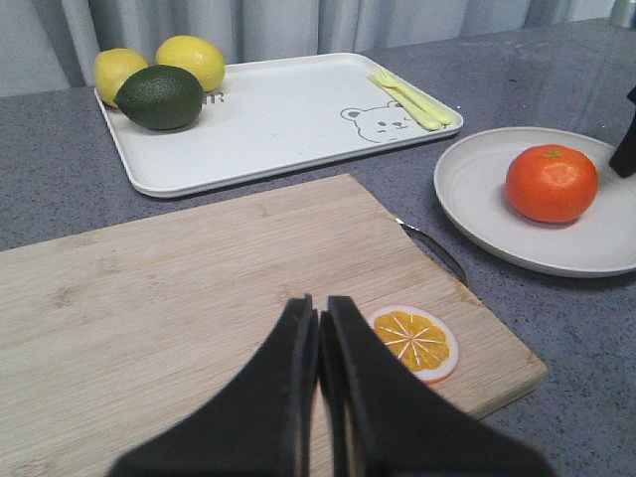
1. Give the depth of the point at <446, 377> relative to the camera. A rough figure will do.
28 cm
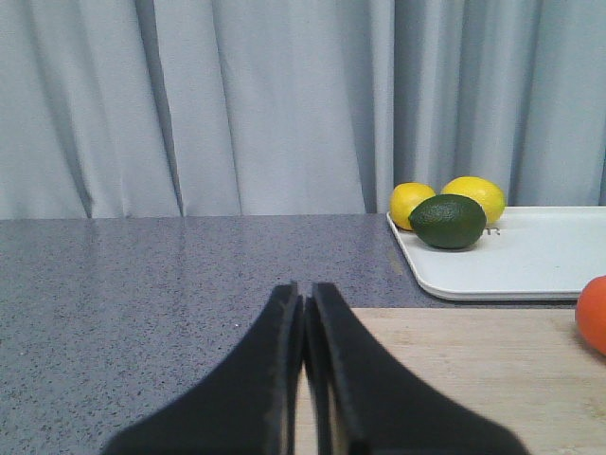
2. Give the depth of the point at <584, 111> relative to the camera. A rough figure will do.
68 cm
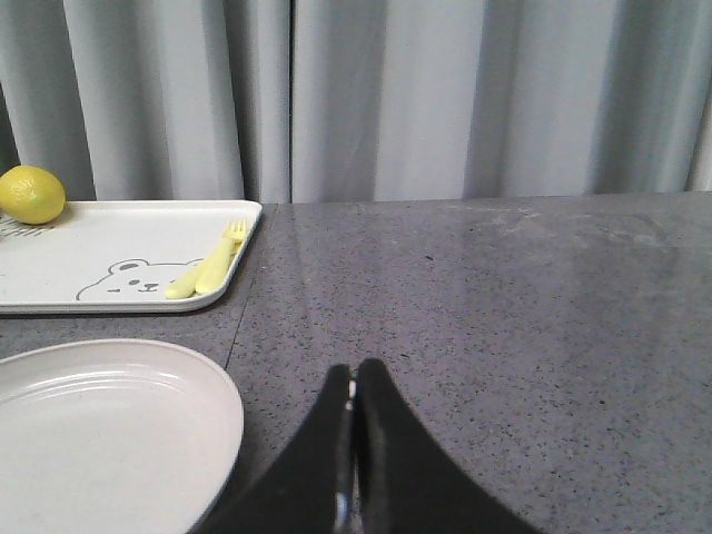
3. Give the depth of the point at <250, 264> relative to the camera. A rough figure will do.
54 cm
